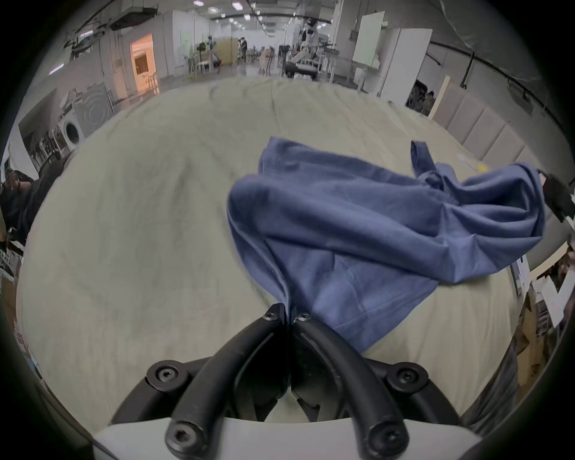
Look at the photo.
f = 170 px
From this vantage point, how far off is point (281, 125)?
Roughly 22.4 cm from the viewpoint.
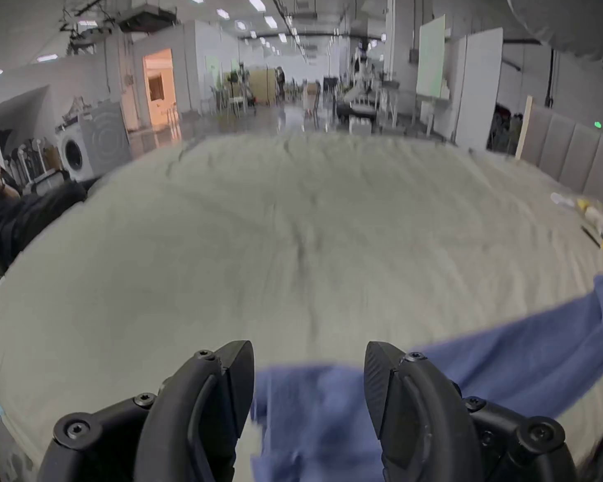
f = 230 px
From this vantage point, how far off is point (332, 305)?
Roughly 24.0 cm from the viewpoint.
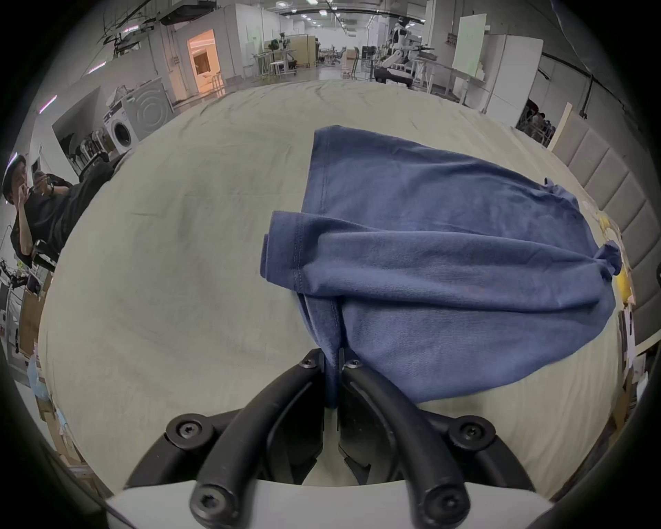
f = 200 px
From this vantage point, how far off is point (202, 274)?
Roughly 15.0 cm from the viewpoint.
